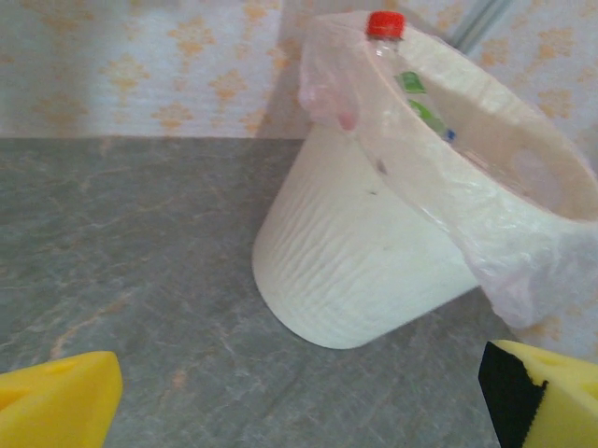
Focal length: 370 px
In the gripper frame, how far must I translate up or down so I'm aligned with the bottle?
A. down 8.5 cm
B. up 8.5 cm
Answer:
B
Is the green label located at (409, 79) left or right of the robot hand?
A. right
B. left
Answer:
A
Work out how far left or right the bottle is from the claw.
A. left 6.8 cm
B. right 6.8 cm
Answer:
B
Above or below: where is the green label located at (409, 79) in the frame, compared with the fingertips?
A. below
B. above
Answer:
B
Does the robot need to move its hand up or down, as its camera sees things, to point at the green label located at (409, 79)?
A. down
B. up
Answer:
B
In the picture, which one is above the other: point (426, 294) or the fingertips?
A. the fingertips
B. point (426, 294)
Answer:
B
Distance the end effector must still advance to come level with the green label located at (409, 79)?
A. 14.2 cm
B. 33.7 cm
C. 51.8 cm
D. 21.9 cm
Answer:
B
